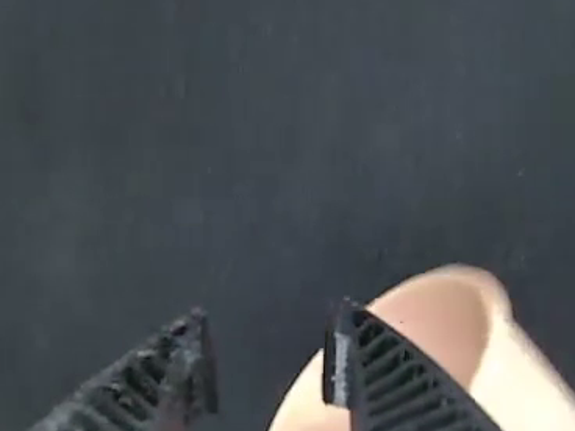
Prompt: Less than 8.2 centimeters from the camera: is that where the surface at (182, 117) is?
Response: No.

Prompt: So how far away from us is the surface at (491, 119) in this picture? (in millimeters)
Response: About 218 millimeters.

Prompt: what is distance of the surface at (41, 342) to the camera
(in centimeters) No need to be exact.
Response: About 19 centimeters.

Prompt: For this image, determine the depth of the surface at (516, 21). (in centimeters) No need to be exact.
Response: Approximately 22 centimeters.

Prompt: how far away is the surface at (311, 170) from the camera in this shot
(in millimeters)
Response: About 207 millimeters.

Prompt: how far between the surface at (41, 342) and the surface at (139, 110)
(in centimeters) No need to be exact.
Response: 7 centimeters

